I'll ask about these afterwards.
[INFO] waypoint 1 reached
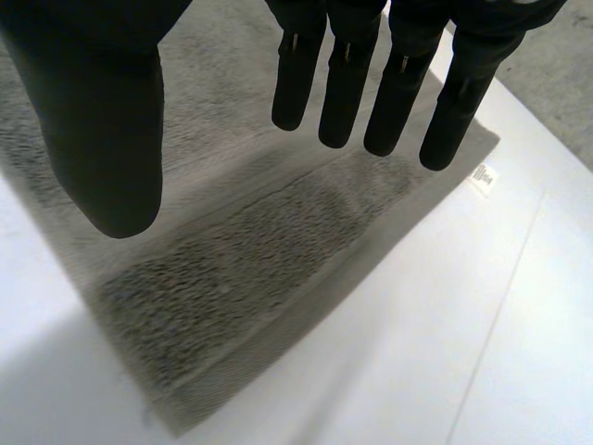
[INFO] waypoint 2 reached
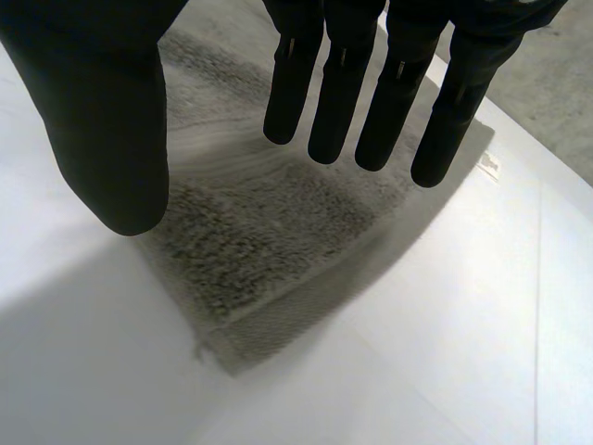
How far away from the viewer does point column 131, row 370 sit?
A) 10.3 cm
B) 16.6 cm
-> A)
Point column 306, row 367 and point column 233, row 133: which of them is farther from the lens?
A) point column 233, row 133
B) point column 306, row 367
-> A)
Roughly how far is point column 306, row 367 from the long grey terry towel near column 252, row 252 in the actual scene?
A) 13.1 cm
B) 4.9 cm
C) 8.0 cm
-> B)
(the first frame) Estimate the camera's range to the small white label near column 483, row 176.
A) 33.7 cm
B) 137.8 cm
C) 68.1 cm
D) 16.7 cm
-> A)
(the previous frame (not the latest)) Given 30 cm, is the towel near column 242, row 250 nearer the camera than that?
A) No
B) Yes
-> B)
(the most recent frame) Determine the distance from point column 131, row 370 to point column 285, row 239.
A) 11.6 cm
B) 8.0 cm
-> B)
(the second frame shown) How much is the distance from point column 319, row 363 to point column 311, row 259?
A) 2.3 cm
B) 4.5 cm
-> B)
